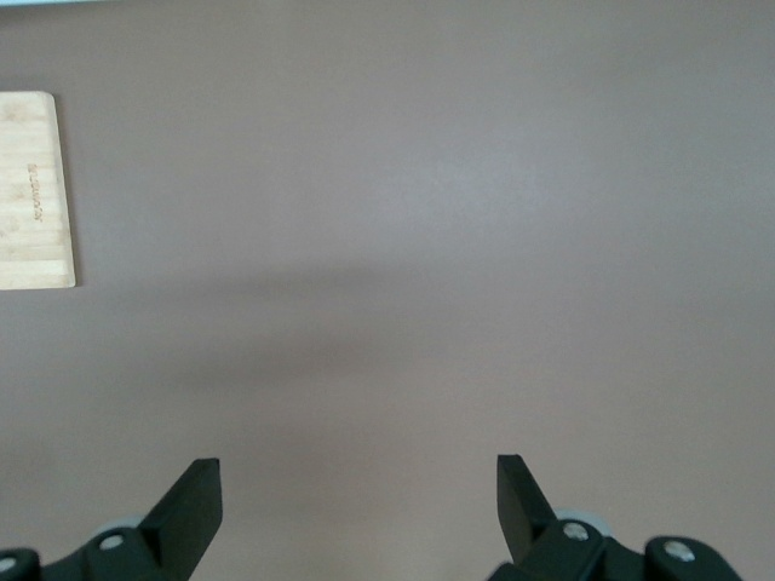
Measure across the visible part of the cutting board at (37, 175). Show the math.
Physical size ≈ 24.0 cm
Edge pixels: (37, 92), (37, 287)
Size in the image = 287 − 92 = 195 px
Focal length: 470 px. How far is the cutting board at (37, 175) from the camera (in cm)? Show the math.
Depth = focal length × physical size ÷ size in the image = 470 × 24.0 ÷ 195 = 57.8 cm
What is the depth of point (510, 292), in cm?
60.9
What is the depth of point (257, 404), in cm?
63.3
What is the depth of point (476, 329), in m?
0.617
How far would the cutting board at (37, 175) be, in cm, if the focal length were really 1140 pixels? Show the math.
Depth = focal length × physical size ÷ size in the image = 1140 × 24.0 ÷ 195 = 140.3 cm
